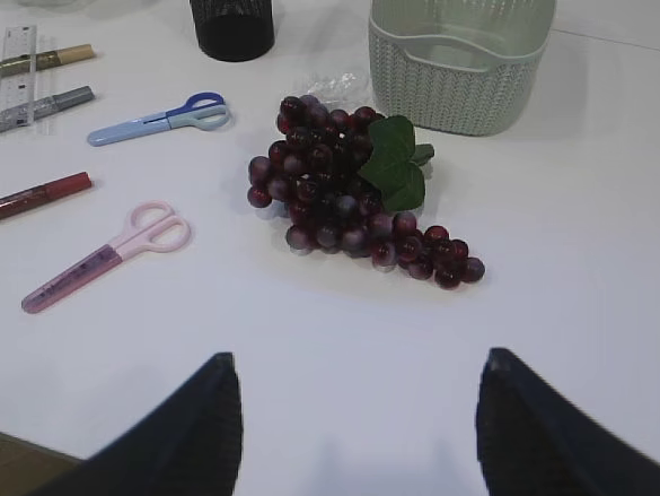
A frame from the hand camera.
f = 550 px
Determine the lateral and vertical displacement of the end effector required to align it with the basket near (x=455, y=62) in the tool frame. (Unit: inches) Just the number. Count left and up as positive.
-3.4, 0.9
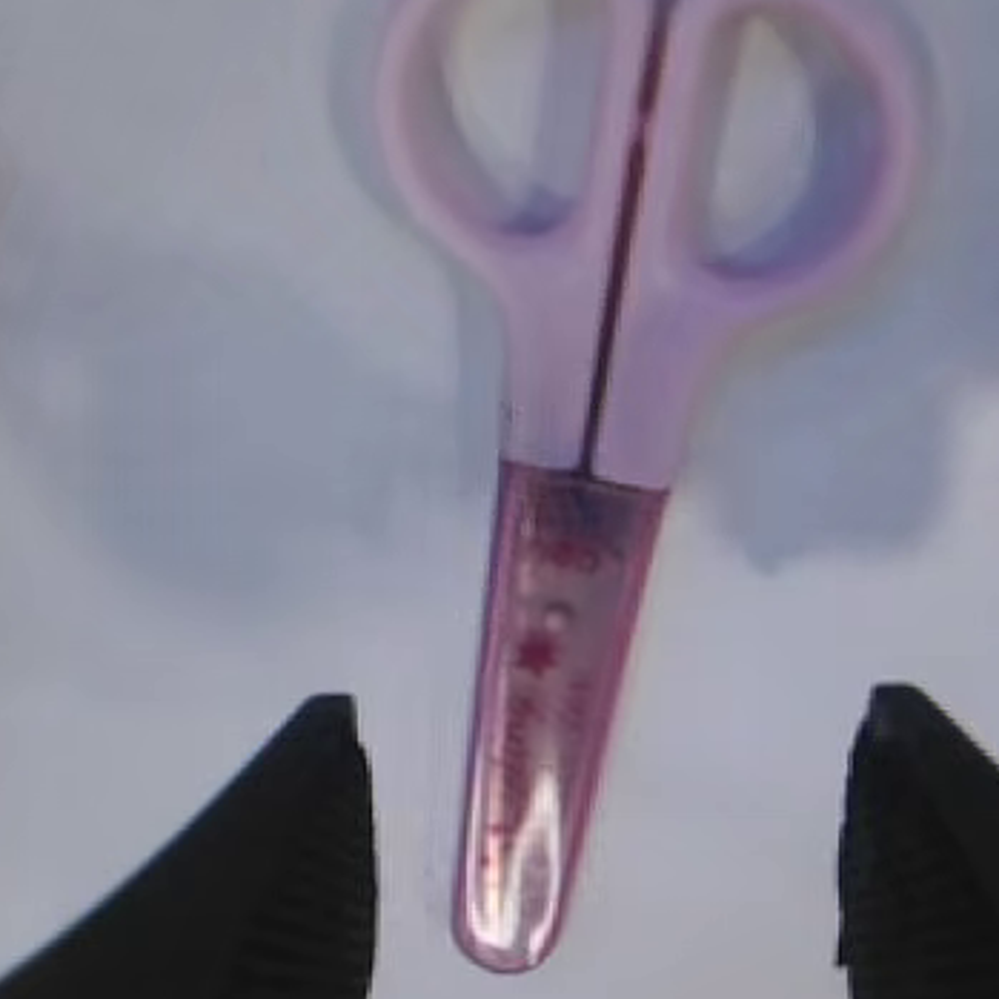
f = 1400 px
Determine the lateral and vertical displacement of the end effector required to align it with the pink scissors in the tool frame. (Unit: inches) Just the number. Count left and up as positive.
-0.1, 1.0
